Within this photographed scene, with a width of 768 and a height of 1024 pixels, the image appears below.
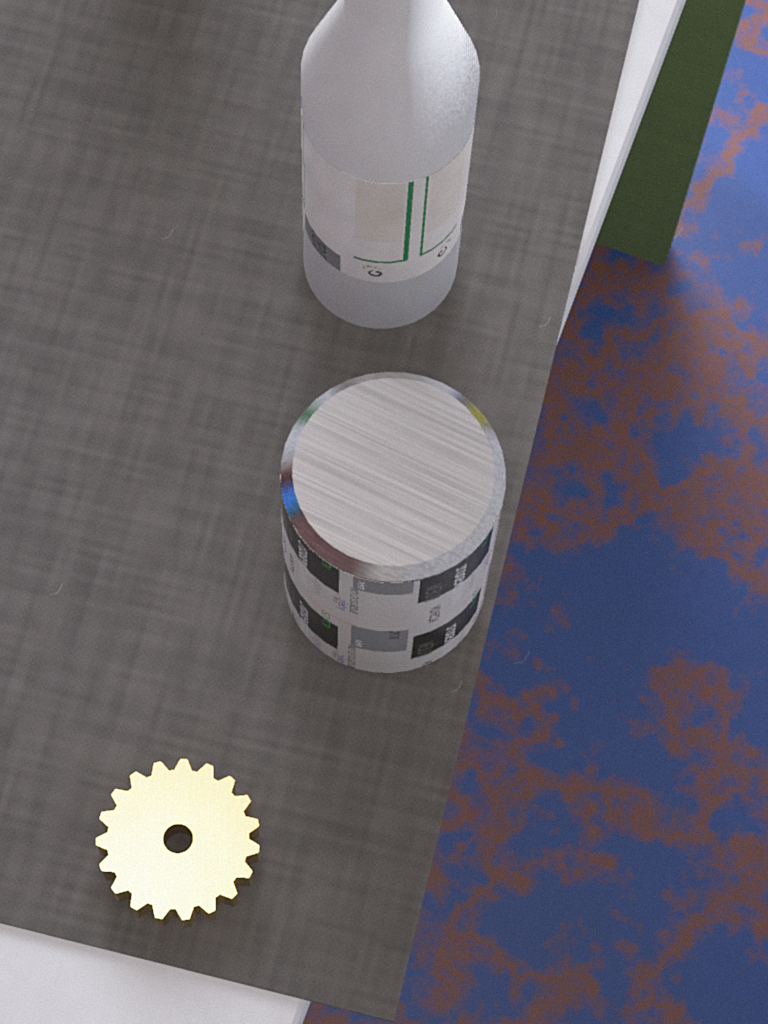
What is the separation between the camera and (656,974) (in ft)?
5.352

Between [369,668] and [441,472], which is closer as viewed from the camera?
[441,472]

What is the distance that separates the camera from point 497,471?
2.506 ft

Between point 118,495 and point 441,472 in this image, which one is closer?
point 441,472

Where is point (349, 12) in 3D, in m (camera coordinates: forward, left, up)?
(0.737, 0.011, 0.158)

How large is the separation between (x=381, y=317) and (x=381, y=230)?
71 mm

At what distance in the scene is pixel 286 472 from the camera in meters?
0.763

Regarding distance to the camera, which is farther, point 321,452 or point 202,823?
point 202,823

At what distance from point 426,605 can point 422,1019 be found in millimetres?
894

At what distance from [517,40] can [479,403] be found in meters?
0.161

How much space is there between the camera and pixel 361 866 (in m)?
0.827

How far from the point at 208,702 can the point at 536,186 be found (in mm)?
246

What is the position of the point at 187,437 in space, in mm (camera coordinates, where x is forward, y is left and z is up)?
(883, 74, 28)

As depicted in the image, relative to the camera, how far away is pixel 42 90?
0.934 metres

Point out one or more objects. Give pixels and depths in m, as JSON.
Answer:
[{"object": "can", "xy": [389, 520], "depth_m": 0.756}]

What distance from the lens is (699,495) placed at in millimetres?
1760

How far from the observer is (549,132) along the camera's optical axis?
934mm

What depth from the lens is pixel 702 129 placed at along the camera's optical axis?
163.2cm
